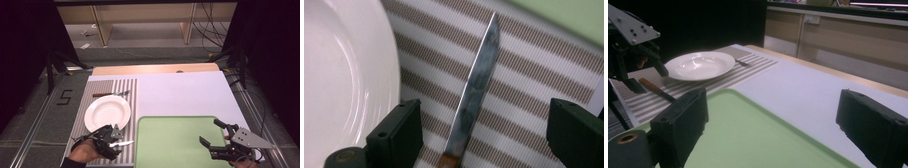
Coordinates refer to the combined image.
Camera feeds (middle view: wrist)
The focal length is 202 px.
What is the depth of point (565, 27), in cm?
14.7
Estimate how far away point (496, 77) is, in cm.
15.5
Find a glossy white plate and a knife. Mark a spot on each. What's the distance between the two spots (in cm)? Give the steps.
Glossy white plate: at (322, 79), depth ≈ 16.9 cm
Knife: at (472, 91), depth ≈ 15.5 cm
Gap across the image ≈ 12.7 cm
Depth gap = 16.9 - 15.5 = 1.4 cm
Total distance = √(gap across the image² + depth gap²) = √(12.7² + 1.4²) = 12.8 cm
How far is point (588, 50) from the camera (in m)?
0.146
